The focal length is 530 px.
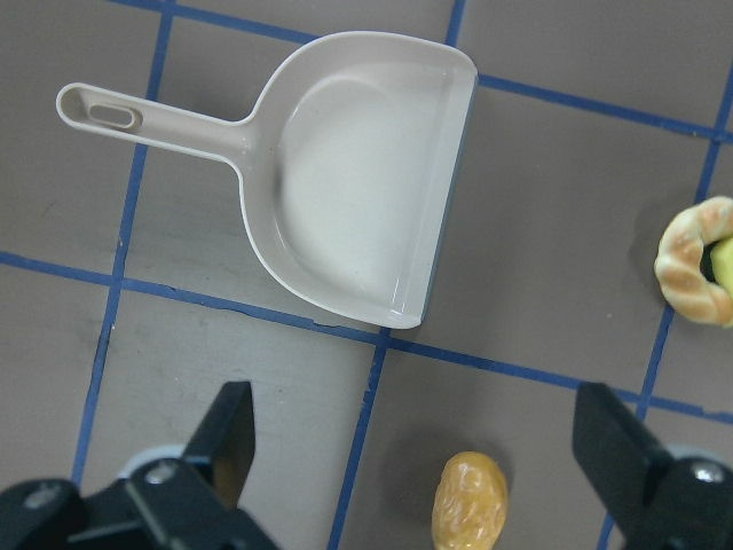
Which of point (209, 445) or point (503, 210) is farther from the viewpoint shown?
point (503, 210)

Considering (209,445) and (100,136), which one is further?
(100,136)

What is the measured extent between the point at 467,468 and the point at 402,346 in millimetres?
115

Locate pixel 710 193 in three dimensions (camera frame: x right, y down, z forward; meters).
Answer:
(0.300, -0.071, 0.468)

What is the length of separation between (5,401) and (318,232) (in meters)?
0.309

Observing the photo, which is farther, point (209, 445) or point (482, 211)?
point (482, 211)

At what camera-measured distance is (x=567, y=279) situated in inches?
18.39

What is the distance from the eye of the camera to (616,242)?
0.469 meters

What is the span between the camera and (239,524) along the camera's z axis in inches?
3.35

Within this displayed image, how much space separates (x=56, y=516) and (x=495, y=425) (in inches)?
16.57

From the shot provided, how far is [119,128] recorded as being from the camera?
17.64 inches

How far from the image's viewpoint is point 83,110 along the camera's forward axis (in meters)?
0.456

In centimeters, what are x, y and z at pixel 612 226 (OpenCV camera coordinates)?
(21.3, -4.2, 46.8)

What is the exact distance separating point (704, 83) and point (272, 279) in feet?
1.379

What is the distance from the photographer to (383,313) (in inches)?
18.20

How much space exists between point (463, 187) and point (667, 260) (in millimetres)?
181

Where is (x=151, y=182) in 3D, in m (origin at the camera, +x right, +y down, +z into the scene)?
(-0.192, -0.079, 0.463)

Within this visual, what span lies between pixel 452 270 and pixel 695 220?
0.204 m

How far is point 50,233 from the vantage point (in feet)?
1.506

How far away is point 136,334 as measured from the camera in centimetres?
46.1

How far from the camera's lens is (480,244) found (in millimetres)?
465
